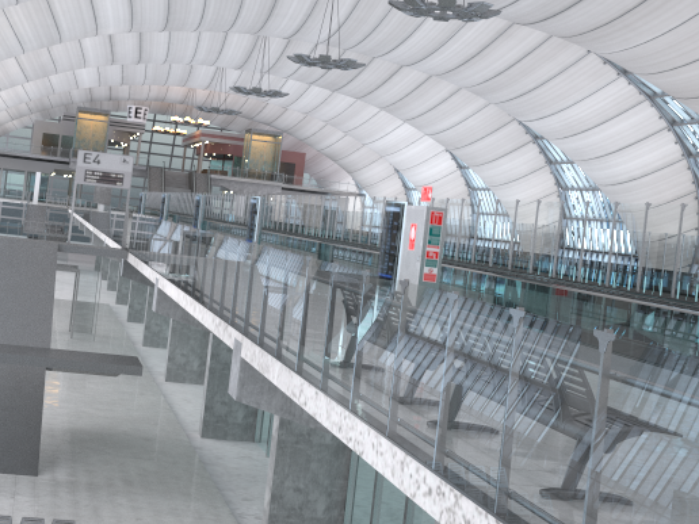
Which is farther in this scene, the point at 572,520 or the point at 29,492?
the point at 29,492

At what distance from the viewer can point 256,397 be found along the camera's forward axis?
45.7 ft

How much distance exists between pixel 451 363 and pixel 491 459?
2.74 ft

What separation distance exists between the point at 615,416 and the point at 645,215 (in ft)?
43.4

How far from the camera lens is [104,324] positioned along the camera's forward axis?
59.6 m

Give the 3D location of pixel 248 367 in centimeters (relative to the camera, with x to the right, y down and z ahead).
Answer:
(-117, 122, 1388)

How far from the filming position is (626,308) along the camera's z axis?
15107 mm

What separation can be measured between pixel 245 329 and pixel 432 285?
19.3ft

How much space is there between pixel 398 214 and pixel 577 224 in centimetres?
291

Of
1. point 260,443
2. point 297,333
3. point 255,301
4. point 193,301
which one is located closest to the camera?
point 297,333

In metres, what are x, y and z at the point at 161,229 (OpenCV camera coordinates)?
(-3.75, -0.65, 23.82)

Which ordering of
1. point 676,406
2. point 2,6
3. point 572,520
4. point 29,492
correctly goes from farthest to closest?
point 2,6 > point 29,492 > point 572,520 > point 676,406

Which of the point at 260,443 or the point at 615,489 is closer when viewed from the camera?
the point at 615,489

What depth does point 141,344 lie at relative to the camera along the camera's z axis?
53.8 m

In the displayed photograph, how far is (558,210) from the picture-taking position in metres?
20.9

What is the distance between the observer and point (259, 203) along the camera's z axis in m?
33.6

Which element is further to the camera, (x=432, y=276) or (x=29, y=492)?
(x=29, y=492)

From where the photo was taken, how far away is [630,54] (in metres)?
54.3

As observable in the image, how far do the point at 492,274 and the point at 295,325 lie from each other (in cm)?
862

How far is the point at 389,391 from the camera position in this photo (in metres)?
8.20

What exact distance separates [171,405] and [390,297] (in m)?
31.3

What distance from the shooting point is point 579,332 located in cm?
557

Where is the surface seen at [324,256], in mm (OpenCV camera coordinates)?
(-643, -142, 30321)
